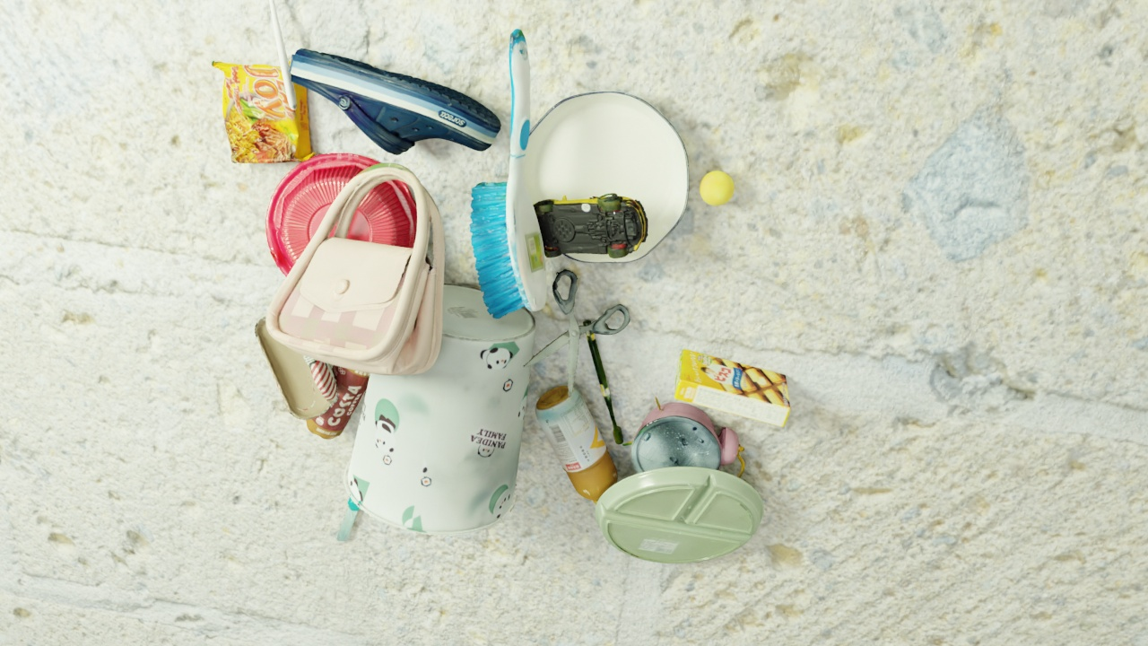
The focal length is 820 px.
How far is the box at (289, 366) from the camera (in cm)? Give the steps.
Edges: (263, 318), (307, 419)
True size across the view: about 14.8 cm
Size in pixels = sqrt((307 - 263)^2 + (419 - 318)^2) = 110 px
Depth = focal length * true size / size in pixels = 820 * 14.8 / 110 = 110.3 cm
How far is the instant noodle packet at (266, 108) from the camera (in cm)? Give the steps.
Edges: (258, 64), (258, 163)
True size across the view: about 12.2 cm
Size in pixels = 163 - 64 = 99 px
Depth = focal length * true size / size in pixels = 820 * 12.2 / 99 = 101.1 cm
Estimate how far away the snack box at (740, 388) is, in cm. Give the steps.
Edges: (677, 374), (789, 403)
True size across the view: about 14.7 cm
Size in pixels = sqrt((789 - 677)^2 + (403 - 374)^2) = 116 px
Depth = focal length * true size / size in pixels = 820 * 14.7 / 116 = 103.9 cm
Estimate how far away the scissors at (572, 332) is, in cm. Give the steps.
Edges: (626, 307), (567, 393)
True size across the view: about 12.9 cm
Size in pixels = sqrt((626 - 567)^2 + (393 - 307)^2) = 104 px
Depth = focal length * true size / size in pixels = 820 * 12.9 / 104 = 101.7 cm
